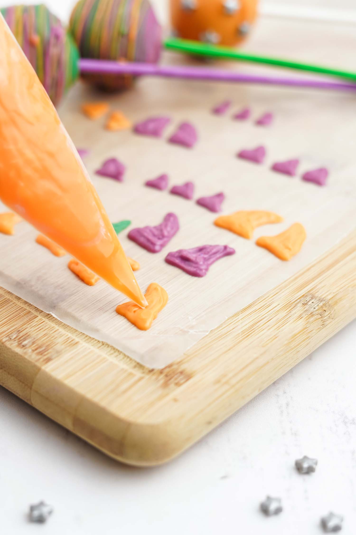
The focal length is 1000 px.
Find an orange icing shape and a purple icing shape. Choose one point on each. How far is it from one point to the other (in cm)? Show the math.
Orange icing shape: pixel (246, 221), depth ≈ 32.1 cm
Purple icing shape: pixel (198, 258), depth ≈ 30.4 cm
Offset across the image ≈ 2.0 cm
Depth offset = 32.1 − 30.4 = 1.7 cm
Distance = √(offset across the image² + depth offset²) = √(2.0² + 1.7²) = 2.6 cm
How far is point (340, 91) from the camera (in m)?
0.414
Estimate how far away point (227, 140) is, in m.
0.378
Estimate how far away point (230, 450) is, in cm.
26.5
